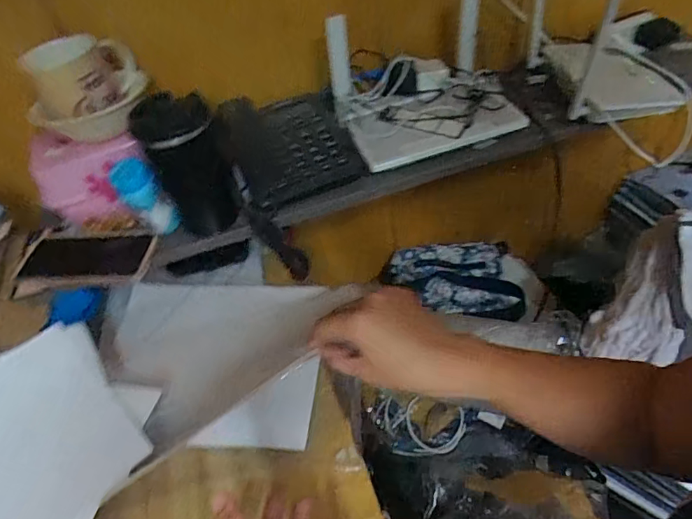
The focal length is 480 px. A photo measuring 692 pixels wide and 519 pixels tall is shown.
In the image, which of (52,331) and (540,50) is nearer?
(52,331)

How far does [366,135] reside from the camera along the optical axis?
64.9cm

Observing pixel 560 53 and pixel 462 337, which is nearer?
pixel 462 337

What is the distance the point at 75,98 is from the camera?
0.526m

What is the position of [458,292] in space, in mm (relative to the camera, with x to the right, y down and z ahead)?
(229, 68, 976)

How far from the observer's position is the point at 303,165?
0.608m

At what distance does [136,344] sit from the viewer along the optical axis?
1.843 ft

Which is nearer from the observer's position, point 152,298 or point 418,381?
point 418,381

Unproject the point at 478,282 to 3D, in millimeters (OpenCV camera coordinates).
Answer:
(280, 50, 1015)

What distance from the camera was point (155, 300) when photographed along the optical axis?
1.912 ft

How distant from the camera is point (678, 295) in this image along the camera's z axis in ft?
2.350

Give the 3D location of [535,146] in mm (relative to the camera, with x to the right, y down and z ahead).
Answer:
(272, -162, 688)

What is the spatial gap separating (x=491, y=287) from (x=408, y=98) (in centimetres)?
49.1

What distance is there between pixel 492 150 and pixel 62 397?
0.597 m

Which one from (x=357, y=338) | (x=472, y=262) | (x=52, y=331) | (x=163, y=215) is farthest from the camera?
(x=472, y=262)

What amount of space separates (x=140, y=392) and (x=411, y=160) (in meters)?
0.415

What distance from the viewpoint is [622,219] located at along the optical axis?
109.7 cm

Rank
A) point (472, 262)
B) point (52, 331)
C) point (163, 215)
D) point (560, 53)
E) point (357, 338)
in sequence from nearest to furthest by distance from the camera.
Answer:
point (357, 338) → point (52, 331) → point (163, 215) → point (560, 53) → point (472, 262)

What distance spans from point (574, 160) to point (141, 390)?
0.939 metres

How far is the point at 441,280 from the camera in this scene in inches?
37.75

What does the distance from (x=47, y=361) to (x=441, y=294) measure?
684 millimetres

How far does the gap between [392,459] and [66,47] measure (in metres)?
0.703

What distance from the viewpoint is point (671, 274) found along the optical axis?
72.1 centimetres
